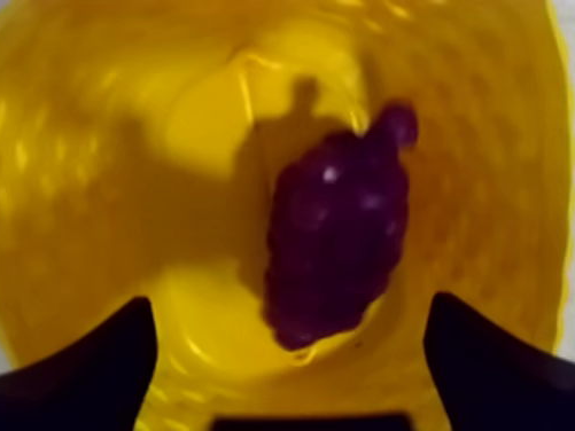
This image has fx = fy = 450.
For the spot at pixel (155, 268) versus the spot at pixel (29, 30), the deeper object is the spot at pixel (155, 268).
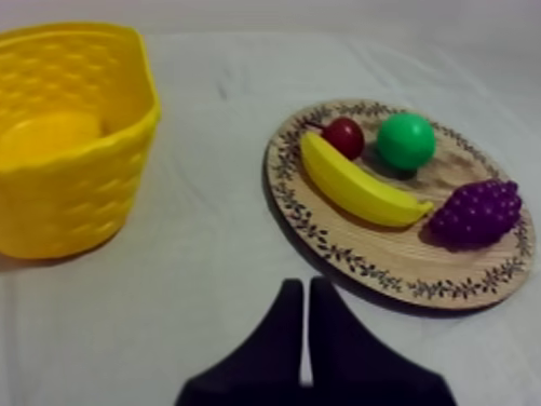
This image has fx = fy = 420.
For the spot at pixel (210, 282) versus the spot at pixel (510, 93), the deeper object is the spot at pixel (510, 93).
